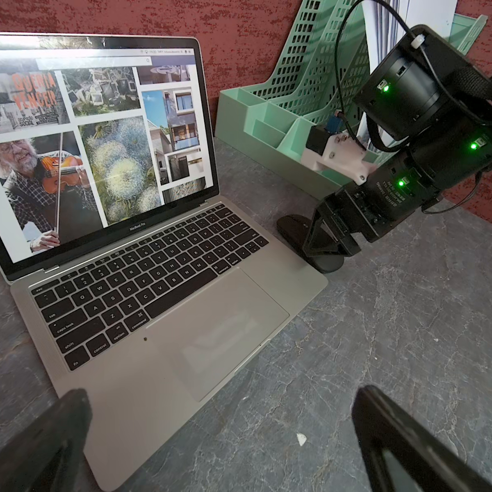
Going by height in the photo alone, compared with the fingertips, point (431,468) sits lower.
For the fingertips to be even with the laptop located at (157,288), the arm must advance 20 centimeters.
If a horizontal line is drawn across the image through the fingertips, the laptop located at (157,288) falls above it.
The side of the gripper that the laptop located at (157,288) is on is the left.
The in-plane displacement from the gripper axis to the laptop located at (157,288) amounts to 7 centimeters left and 10 centimeters down.
